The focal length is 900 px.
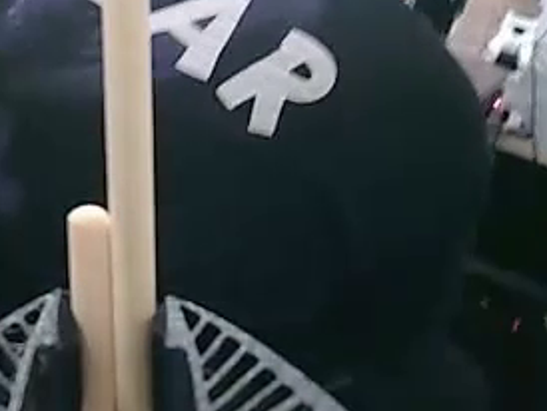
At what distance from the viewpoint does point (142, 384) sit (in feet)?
0.442

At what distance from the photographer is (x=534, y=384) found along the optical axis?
142.8 centimetres

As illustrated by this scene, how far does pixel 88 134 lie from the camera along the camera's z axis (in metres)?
0.543

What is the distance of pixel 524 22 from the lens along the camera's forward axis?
54.31 inches

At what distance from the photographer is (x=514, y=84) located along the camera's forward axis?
139.0 centimetres

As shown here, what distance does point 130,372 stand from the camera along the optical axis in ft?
0.440

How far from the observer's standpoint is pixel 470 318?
1442mm
